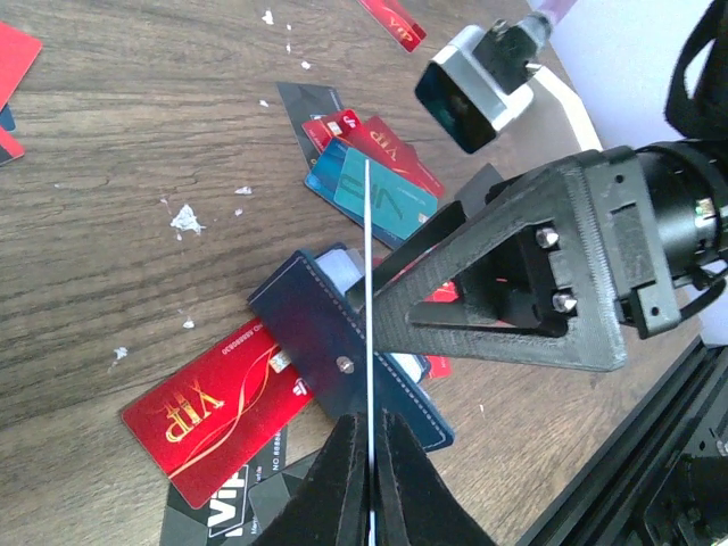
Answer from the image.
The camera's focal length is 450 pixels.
Operator: Say which is nearer to the lens: the spot at column 557, row 133 or the spot at column 309, row 173.
[a] the spot at column 309, row 173
[b] the spot at column 557, row 133
Robot: [b] the spot at column 557, row 133
Operator: How far into the scene is the spot at column 687, row 218, counting from the camera?
[a] 0.164m
[b] 0.077m
Robot: [a] 0.164m
Operator: the depth at the spot at column 654, row 289?
[a] 0.232m
[b] 0.142m
Robot: [b] 0.142m
Operator: Work out how far the spot at column 160, row 189 is from the camera's viewpoint.
[a] 0.241m
[b] 0.391m
Robot: [a] 0.241m
Operator: What depth does the camera see the spot at column 370, row 112 at?
[a] 0.203m
[b] 1.186m
[c] 0.659m
[d] 0.366m
Robot: [d] 0.366m
Operator: Find the depth of the spot at column 587, row 388.
[a] 0.393m
[b] 1.271m
[c] 2.285m
[d] 0.707m
Robot: [a] 0.393m
Operator: Length of the straight line joining the spot at column 587, row 388 and the spot at column 370, row 112?
[a] 0.305m
[b] 0.141m
Robot: [a] 0.305m
